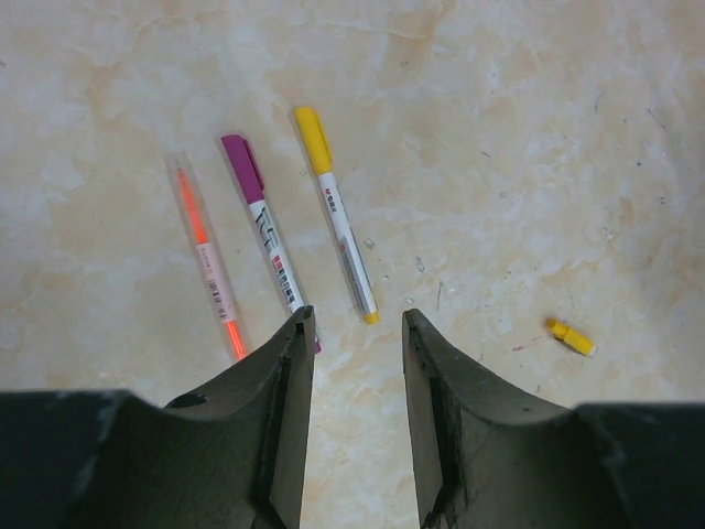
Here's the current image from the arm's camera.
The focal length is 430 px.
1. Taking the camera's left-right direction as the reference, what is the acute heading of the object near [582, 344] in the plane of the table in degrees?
31
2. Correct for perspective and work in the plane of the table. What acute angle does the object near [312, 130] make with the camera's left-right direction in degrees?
71
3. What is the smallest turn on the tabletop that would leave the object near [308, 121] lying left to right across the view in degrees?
71
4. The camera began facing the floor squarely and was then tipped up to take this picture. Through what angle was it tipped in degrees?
13
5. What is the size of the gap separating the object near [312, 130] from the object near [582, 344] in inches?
5.1
